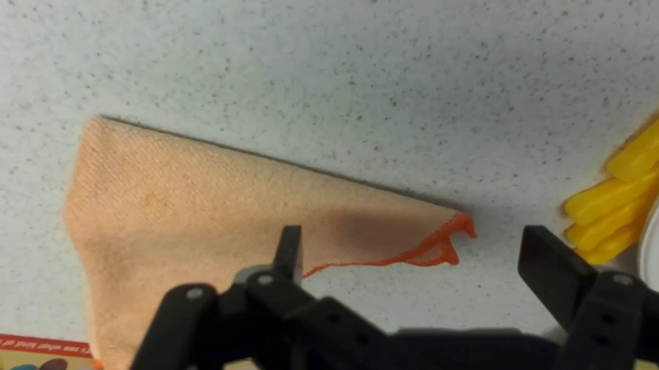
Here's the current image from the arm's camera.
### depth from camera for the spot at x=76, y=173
0.200 m

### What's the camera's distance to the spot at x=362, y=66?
0.176 m

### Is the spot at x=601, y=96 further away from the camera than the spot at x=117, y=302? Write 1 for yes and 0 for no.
0

